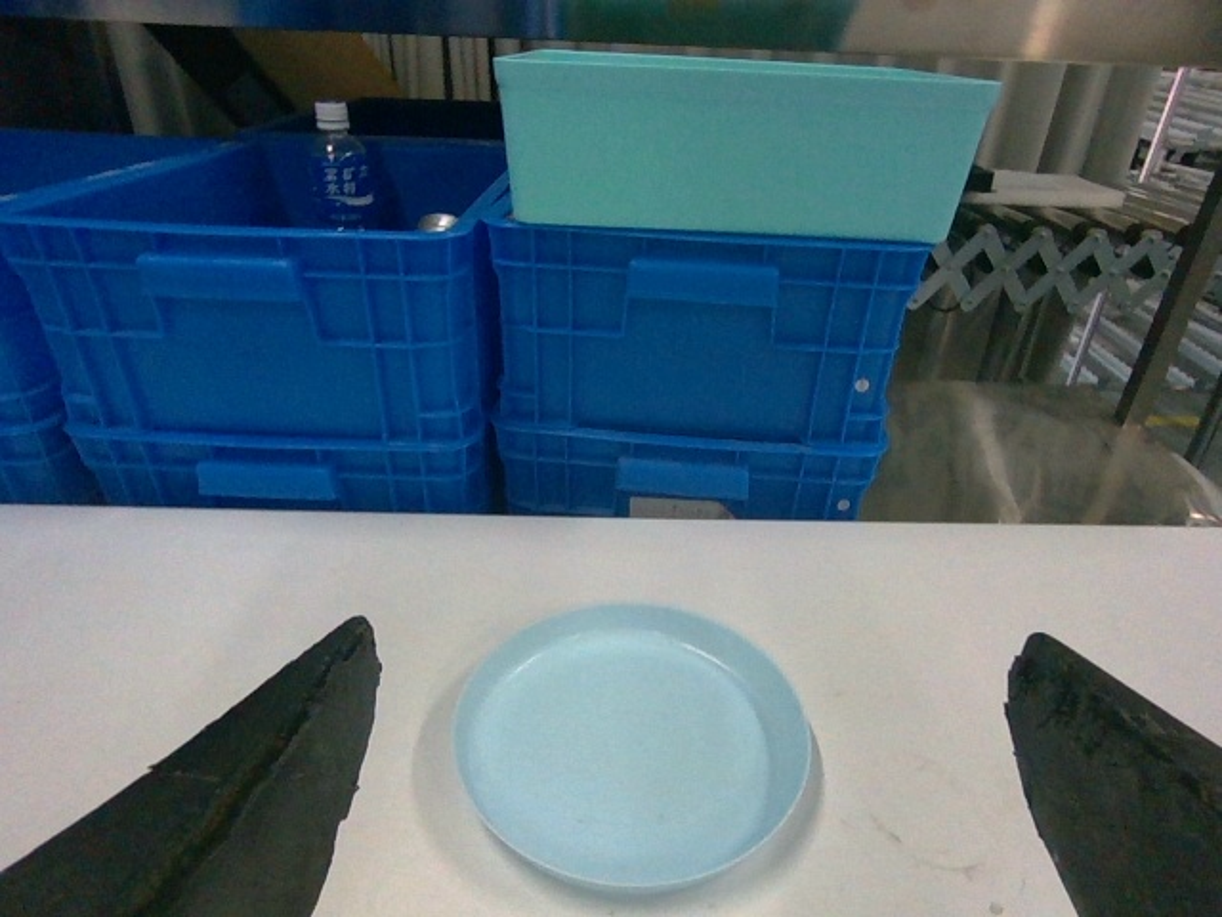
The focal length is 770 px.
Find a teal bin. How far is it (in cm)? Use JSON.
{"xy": [736, 136], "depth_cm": 48.9}
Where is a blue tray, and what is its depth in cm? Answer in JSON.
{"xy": [636, 744], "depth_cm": 40.7}
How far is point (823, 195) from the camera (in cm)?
50.8
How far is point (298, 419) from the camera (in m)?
0.569
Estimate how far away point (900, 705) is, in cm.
43.9
